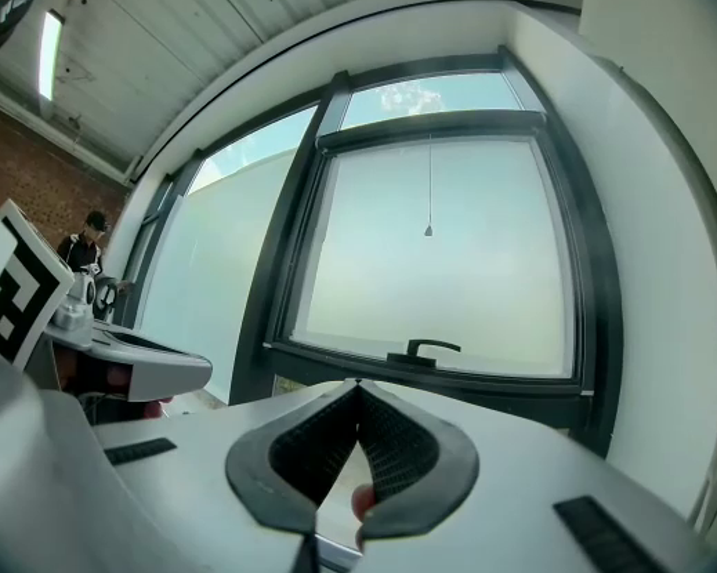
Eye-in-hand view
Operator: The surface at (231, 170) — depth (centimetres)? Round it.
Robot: 121 cm
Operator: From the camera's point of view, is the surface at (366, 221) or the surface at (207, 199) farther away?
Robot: the surface at (207, 199)
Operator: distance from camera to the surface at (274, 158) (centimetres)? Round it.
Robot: 99 cm
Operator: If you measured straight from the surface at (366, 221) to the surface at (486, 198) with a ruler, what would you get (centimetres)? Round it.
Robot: 39 cm
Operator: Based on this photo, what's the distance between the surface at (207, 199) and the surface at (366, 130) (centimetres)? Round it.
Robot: 122 cm
